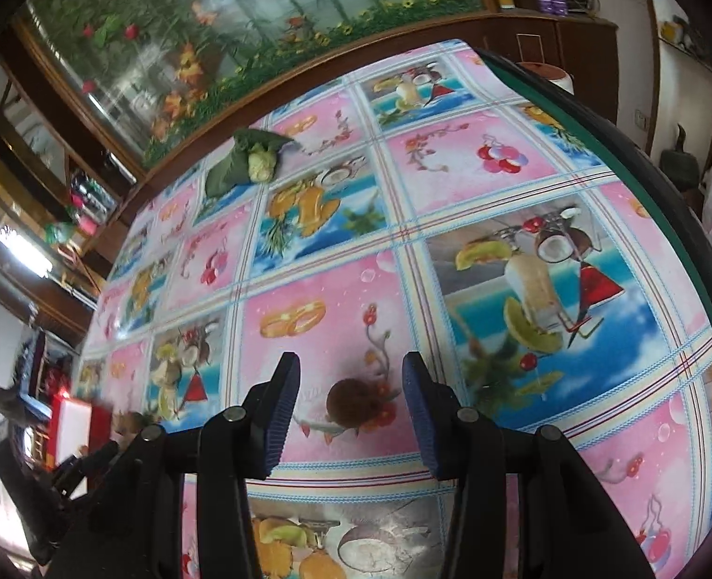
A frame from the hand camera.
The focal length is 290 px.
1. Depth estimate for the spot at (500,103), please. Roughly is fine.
24 cm
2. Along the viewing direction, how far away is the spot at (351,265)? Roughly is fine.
20 cm
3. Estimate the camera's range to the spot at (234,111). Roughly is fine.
93 cm
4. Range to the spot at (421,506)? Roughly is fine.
10 cm
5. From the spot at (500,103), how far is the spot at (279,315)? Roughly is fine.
31 cm
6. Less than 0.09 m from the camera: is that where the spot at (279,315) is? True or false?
false
